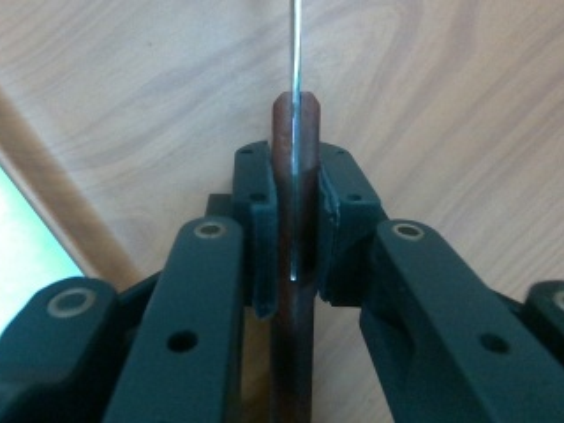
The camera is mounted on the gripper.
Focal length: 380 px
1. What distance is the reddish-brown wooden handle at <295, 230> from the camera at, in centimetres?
I'd estimate 9.0 centimetres.
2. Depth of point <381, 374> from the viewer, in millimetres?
I'd estimate 80 millimetres.
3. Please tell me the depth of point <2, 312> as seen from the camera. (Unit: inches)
The camera is 3.9 inches from point <2, 312>.
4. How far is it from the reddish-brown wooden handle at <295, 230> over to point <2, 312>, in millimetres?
roughly 82 millimetres
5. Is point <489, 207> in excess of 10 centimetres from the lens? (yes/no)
Yes
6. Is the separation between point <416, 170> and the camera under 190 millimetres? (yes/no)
Yes
